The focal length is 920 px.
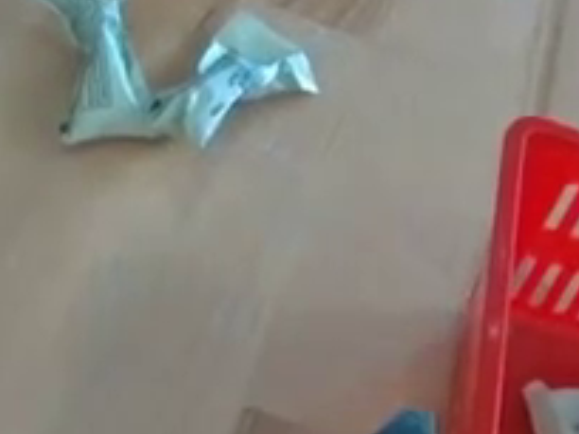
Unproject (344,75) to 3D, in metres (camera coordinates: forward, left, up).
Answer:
(0.277, -0.017, 0.041)

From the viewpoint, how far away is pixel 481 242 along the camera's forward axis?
0.822 feet

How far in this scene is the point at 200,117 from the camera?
23.5 cm

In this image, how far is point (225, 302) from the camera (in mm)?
224

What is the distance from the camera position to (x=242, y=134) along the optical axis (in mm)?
256

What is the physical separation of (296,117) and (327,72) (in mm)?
22

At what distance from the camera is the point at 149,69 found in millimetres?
263

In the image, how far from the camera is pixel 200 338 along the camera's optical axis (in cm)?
21.7

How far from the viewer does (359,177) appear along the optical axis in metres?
0.26

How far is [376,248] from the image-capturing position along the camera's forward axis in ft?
0.80

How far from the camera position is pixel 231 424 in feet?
0.68

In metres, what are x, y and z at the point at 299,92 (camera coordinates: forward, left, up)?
(0.269, -0.004, 0.035)

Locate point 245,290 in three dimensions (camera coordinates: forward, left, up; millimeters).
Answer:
(227, 10, -18)
